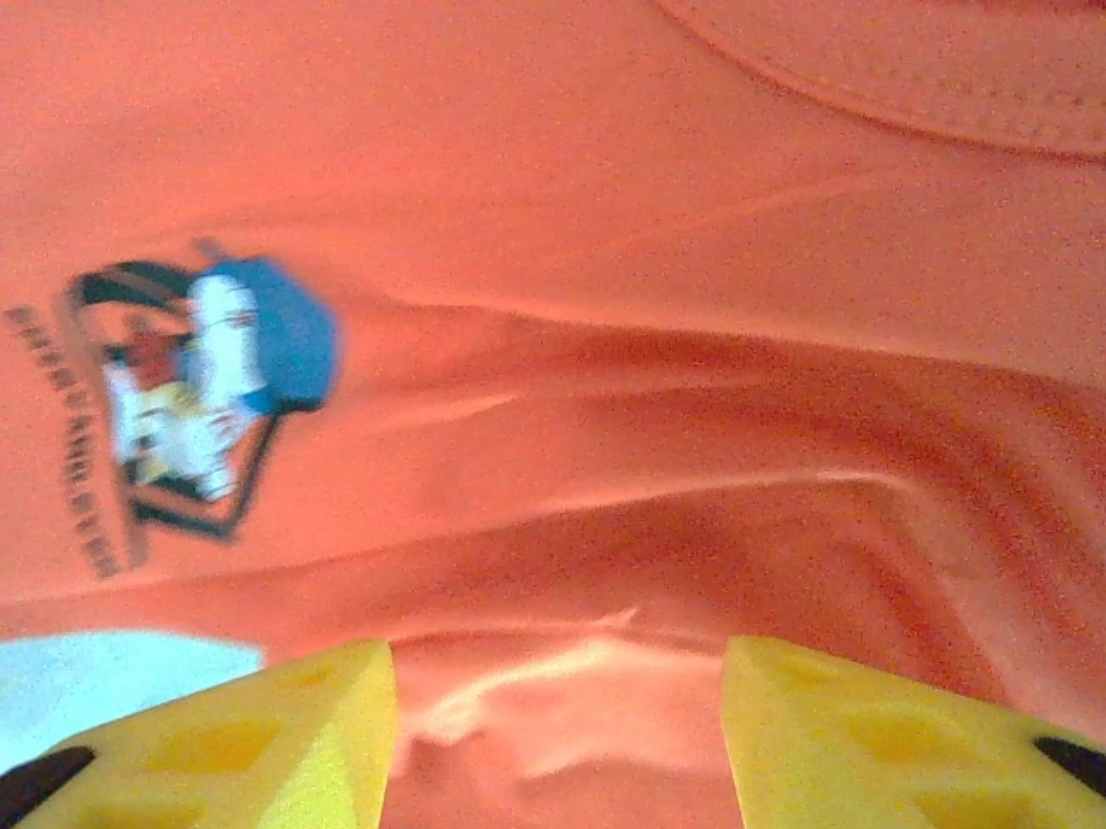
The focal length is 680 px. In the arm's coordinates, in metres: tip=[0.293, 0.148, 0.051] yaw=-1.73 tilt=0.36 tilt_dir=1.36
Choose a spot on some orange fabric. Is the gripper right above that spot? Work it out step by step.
Orange fabric: at (723, 341)
Spot straight below the gripper: (622, 532)
Error right in the picture ≈ 0.014 m
Error up in the picture ≈ 0.038 m
Picture right, in the arm's axes = (cos(yaw), sin(yaw)) = (cos(-1.73), sin(-1.73)) = (-0.159, -0.987)
Picture up, in the arm's axes = (-sin(yaw), cos(yaw)) = (0.987, -0.159)
Move = error right × picture right + error up × picture up = 0.014 × (-0.159, -0.987) + 0.038 × (0.987, -0.159) = (0.035, -0.020) m
New position = tip + move = (0.293, 0.148) + (0.035, -0.020) = (0.328, 0.128) m
Length of the move = √(0.035² + (-0.020)²) = 0.040 m
Lined up (within 0.02 m)? 0.040 ≥ 0.02, so no
